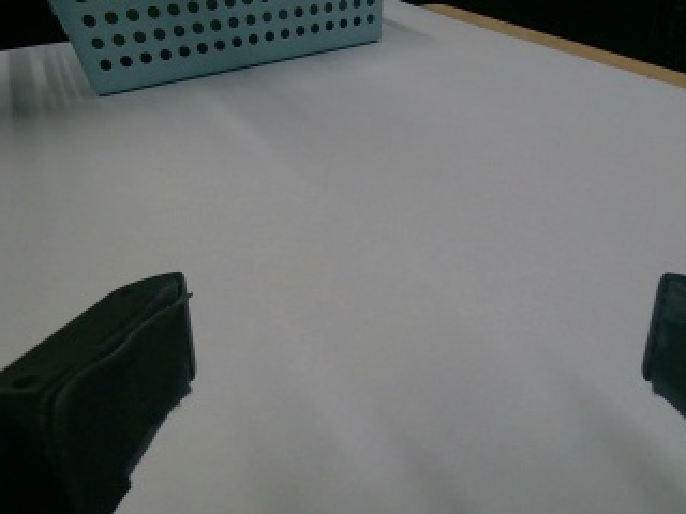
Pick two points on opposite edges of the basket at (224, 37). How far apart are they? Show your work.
True span ~ 22.7 cm
Opposite edges: (73, 48), (344, 48)
Apparent span = 344 - 73 = 271 px
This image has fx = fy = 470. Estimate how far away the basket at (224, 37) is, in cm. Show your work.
Distance = focal length * true span / apparent span = 470 * 22.7 / 271 = 39.4 cm
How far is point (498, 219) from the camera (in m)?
0.245
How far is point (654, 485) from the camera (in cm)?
14.2
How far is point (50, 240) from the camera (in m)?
0.232
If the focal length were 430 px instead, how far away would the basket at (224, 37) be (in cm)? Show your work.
Distance = focal length * true span / apparent span = 430 * 22.7 / 271 = 36.0 cm
